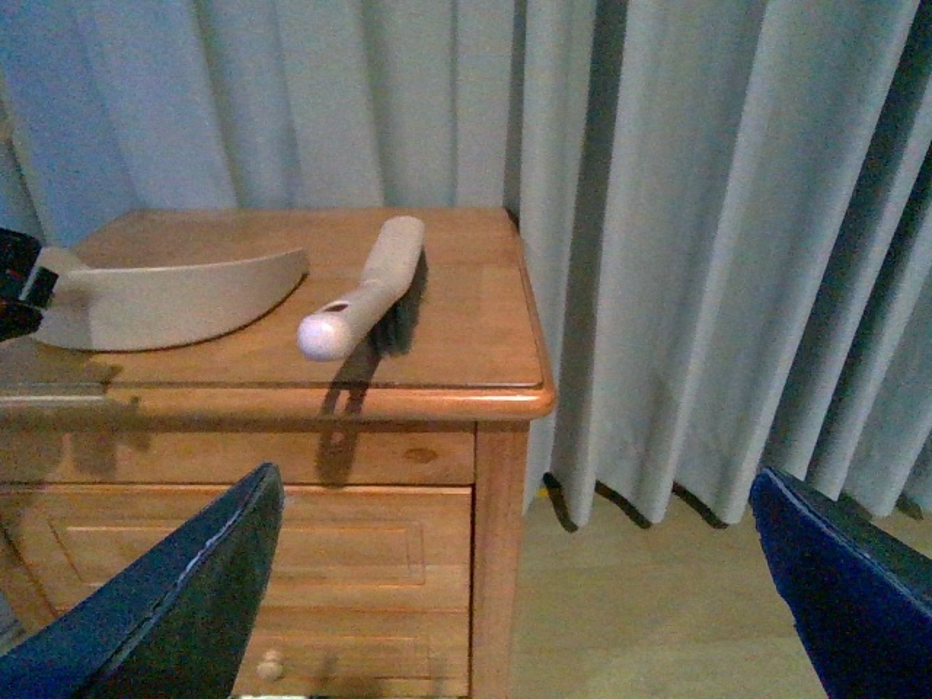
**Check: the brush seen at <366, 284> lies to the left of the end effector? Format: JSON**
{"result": true}

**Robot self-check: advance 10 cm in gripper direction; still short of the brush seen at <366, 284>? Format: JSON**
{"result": true}

